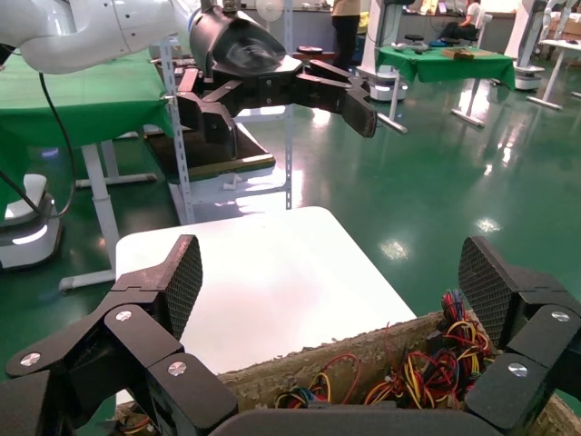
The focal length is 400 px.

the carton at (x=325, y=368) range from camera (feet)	1.3
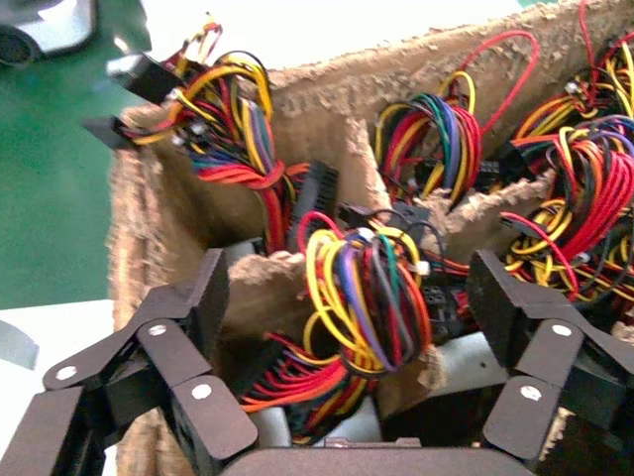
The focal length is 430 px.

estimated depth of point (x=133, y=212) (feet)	0.7
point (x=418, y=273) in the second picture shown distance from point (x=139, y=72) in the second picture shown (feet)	0.5
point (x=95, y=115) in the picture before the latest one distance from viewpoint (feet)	4.1
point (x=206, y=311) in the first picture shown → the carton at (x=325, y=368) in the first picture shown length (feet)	1.4
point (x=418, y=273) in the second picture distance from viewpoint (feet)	0.6
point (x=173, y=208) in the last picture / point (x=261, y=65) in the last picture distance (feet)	0.3
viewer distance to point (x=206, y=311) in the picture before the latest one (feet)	2.5
